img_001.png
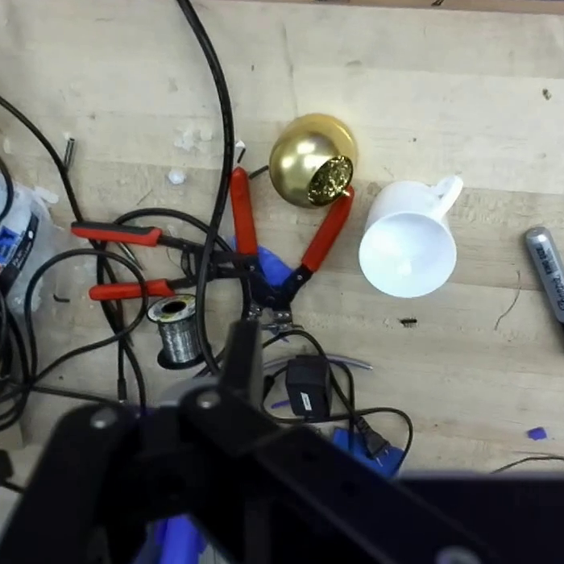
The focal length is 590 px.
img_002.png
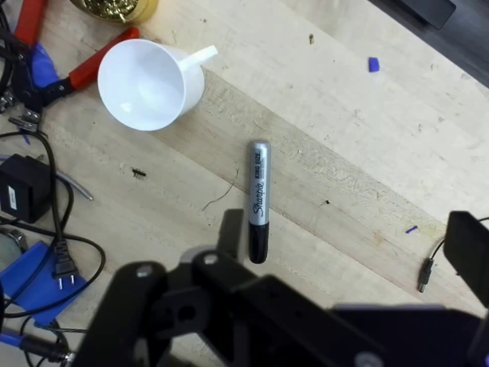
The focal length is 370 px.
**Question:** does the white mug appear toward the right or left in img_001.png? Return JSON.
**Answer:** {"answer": "right"}

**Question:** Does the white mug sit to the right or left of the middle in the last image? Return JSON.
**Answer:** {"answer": "left"}

